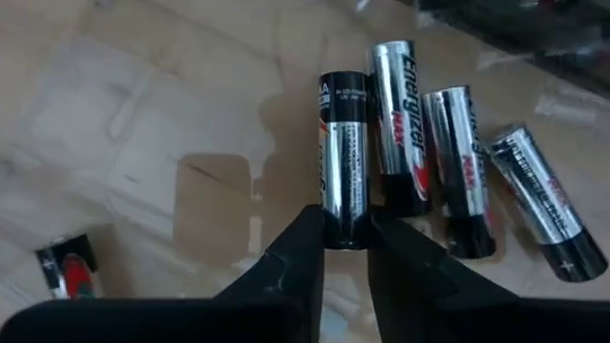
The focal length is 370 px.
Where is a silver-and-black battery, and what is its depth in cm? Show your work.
Location: (342, 84)
Endpoints: (341, 71), (347, 248)
Span in pixels = sqrt((347 - 341)^2 + (248 - 71)^2) = 177 px
Physical span ≈ 4.6 cm
Depth = focal length * physical span / span in pixels = 370 * 4.6 / 177 = 9.6 cm
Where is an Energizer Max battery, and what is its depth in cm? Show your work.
Location: (572, 252)
Endpoints: (500, 134), (588, 278)
Span in pixels = sqrt((588 - 500)^2 + (278 - 134)^2) = 169 px
Physical span ≈ 4.7 cm
Depth = focal length * physical span / span in pixels = 370 * 4.7 / 169 = 10.3 cm
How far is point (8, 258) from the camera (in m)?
0.132
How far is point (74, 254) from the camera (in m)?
0.119
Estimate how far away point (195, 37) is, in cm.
12.1
